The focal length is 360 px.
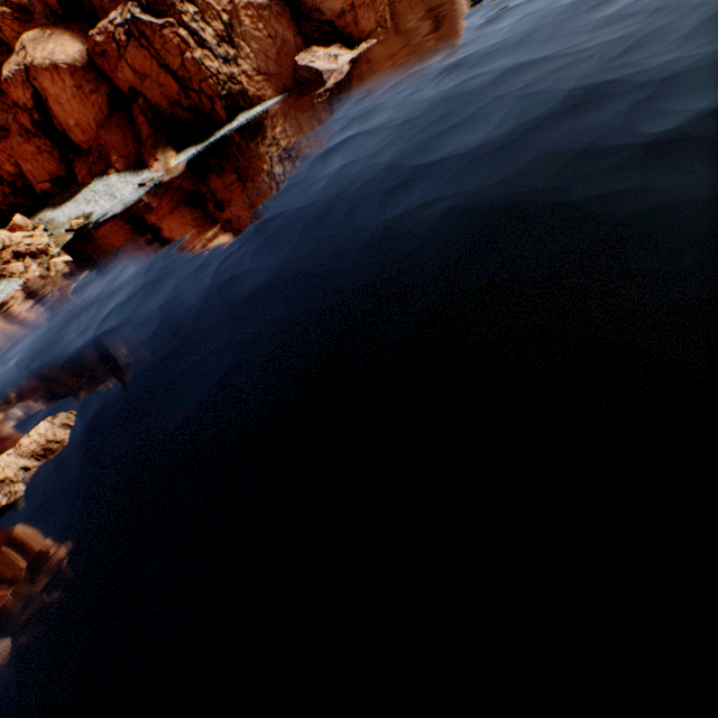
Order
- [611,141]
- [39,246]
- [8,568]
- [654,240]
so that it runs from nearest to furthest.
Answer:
[654,240] → [8,568] → [611,141] → [39,246]

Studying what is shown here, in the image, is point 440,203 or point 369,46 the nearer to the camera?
point 440,203

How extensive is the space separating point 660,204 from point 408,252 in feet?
25.5

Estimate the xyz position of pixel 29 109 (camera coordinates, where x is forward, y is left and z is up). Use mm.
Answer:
(51062, 46834, 35504)

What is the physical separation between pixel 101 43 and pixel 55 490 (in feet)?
189

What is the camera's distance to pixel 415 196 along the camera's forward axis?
16641 millimetres

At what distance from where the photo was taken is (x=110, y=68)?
151ft

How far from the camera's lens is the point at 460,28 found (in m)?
32.9

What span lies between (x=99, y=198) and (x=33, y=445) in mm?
45534

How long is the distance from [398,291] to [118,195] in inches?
1959

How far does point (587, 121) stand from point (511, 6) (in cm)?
2627

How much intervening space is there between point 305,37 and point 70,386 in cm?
5178

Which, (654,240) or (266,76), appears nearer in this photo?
(654,240)

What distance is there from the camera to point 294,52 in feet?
150

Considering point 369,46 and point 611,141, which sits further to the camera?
point 369,46

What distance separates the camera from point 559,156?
14203 millimetres

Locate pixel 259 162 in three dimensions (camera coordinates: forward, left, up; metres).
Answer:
(31.02, 8.58, 17.01)

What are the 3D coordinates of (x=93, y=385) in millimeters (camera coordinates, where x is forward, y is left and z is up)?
(17344, 12818, -1274)

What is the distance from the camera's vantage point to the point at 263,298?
16219mm

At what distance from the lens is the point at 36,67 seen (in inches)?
1844

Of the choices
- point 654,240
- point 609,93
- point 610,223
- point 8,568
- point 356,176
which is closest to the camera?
point 654,240

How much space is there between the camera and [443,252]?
43.3 ft

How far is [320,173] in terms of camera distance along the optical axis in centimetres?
2352
